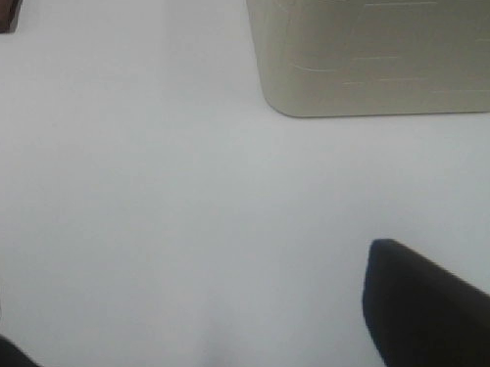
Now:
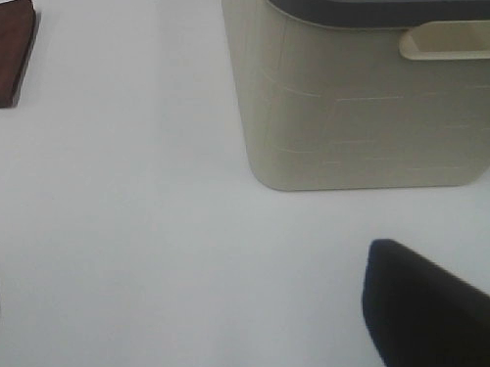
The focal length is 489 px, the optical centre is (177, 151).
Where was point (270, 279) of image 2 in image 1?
[283, 206]
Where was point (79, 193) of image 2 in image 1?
[83, 120]
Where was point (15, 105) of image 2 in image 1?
[13, 30]
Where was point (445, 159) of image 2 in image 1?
[474, 79]
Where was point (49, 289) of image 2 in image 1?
[53, 215]
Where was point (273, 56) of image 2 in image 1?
out of view
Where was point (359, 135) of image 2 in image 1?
[384, 50]
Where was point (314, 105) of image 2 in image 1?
[337, 12]
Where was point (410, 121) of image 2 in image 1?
[441, 32]
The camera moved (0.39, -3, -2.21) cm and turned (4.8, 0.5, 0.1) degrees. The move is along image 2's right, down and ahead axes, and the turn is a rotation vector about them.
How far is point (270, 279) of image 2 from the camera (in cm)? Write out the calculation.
In image 1: (283, 206)
Lens distortion: small
With the camera's turn undone = (283, 206) rotated by (-4.8, -0.5, -0.1) degrees = (280, 248)
Parallax in y = 248 − 279 = -31 px
Pixels from centre = 248 − 151 = 97 px
Depth = (focal length × move down − pixels from centre × move ahead) / parallax = (489 × (-3) − 97 × (-2.21)) / (-31) = (-1467 − (-214.37)) / (-31) = -1252.63 / (-31) = 40.4 cm
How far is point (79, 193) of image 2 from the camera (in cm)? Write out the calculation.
In image 1: (83, 120)
Lens distortion: small
With the camera's turn undone = (83, 120) rotated by (-4.8, -0.5, -0.1) degrees = (79, 161)
Parallax in y = 161 − 193 = -32 px
Pixels from centre = 161 − 151 = 10 px
Depth = (focal length × move down − pixels from centre × move ahead) / parallax = (489 × (-3) − 10 × (-2.21)) / (-32) = (-1467 − (-22.1)) / (-32) = -1444.9 / (-32) = 45.2 cm
